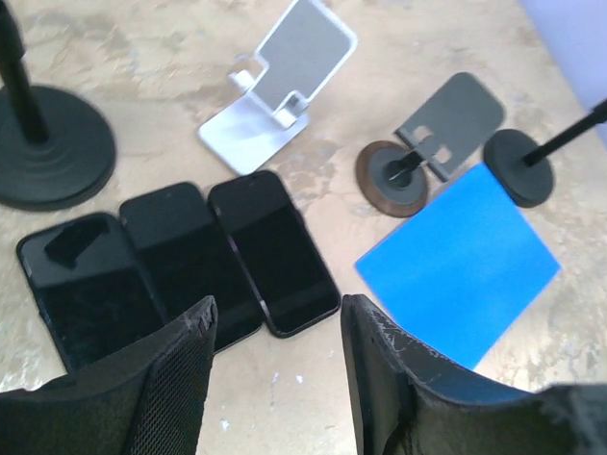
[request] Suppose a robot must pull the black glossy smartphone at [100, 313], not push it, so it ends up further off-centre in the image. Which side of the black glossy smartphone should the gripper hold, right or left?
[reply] left
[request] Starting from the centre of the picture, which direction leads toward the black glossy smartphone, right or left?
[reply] left
